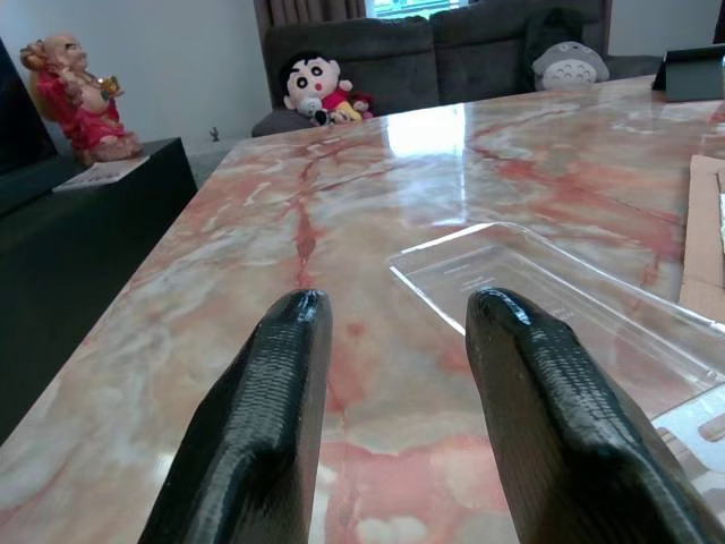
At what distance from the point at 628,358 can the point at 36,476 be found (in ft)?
0.91

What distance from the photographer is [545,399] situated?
64mm

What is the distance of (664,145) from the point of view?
1.567 feet

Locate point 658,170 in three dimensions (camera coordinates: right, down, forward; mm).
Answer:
(265, -92, 414)

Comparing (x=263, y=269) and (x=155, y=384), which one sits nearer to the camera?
(x=155, y=384)

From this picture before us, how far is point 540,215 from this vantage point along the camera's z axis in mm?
364

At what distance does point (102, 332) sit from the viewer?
0.32 metres

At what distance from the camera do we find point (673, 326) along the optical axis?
8.79 inches

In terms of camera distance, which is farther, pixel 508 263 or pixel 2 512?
pixel 508 263

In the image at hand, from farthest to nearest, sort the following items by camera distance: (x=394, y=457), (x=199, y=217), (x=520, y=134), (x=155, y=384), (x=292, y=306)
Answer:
(x=520, y=134), (x=199, y=217), (x=155, y=384), (x=394, y=457), (x=292, y=306)

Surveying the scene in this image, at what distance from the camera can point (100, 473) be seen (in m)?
0.20

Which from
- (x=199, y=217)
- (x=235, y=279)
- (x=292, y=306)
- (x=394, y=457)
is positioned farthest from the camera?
(x=199, y=217)

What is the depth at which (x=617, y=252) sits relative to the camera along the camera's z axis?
0.30 metres

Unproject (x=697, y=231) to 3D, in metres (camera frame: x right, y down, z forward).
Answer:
(0.211, -0.025, 0.291)

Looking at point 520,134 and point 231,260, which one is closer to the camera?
point 231,260

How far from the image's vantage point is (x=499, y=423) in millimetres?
85

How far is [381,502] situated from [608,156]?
43.7 centimetres

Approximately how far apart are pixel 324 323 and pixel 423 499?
0.356 feet

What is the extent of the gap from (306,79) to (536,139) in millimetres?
1653

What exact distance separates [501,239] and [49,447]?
0.974 ft

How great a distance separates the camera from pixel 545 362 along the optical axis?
6.9cm

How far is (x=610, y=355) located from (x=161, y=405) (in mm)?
225

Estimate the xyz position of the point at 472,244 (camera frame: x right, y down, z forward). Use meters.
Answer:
(0.076, -0.019, 0.331)
